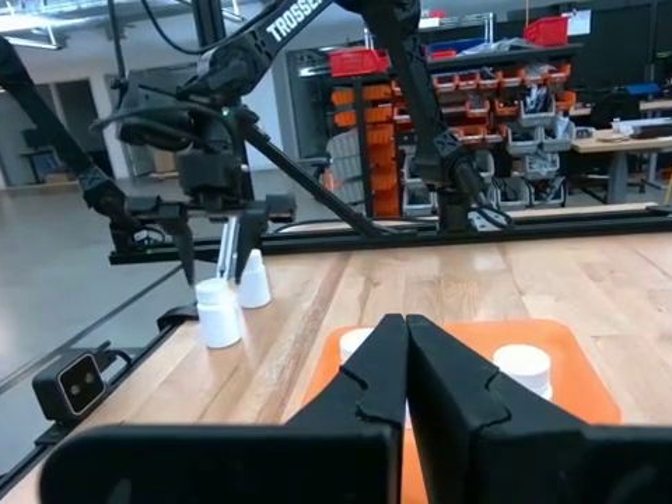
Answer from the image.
Query: Which is nearest the camera out of pixel (59, 76) and pixel (445, 377)? Answer in JSON.
Result: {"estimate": "pixel (445, 377)"}
Query: How far into the scene is pixel (465, 469), counting from the camera? I need it in millimetres. No need to be exact. Answer in JSON.
Result: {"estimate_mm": 60}
Query: pixel (45, 332) further from lens than pixel (480, 307)
Answer in JSON.
Result: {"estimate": true}
Query: Distance of pixel (524, 88) from the lens? I need it in millimetres. No need to be exact. Answer in JSON.
Result: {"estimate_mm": 2190}
Query: What's the camera depth reading for pixel (226, 240)? I need it in millimetres. No need to be exact. Answer in JSON.
Result: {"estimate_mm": 515}
Query: In the actual world, pixel (45, 332) is how far from pixel (226, 240)? I need it in millimetres. No need to be exact. Answer in JSON.
Result: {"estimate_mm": 2518}
